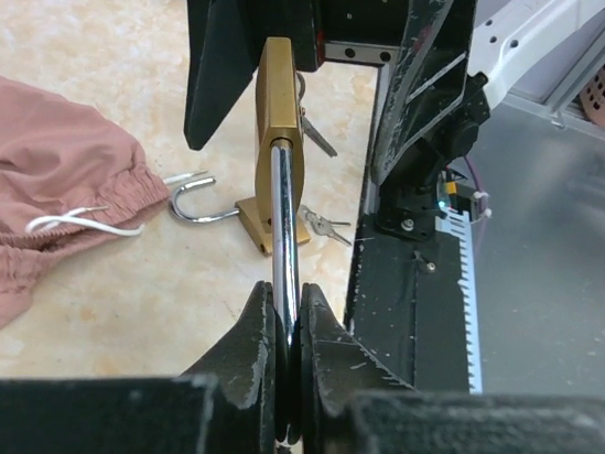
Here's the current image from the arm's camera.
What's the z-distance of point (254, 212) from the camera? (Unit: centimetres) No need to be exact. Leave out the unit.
47

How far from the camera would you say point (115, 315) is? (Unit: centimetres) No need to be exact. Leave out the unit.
38

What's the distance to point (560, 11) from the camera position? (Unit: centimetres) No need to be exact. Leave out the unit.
43

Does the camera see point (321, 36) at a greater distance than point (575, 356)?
No

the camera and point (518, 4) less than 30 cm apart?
No

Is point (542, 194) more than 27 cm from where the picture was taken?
Yes

